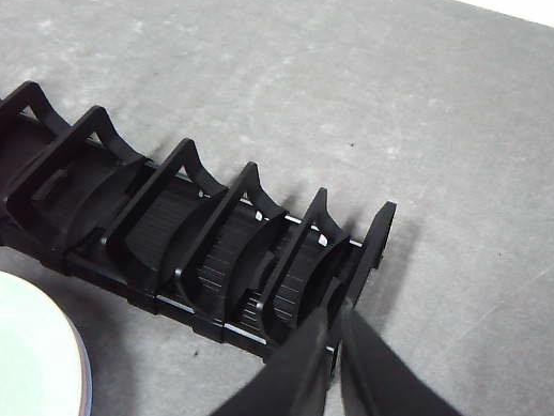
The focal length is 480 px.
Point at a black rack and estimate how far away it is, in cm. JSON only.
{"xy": [203, 252], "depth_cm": 32.0}
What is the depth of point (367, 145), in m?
0.47
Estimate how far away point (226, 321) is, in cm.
34.2
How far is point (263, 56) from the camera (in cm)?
54.1
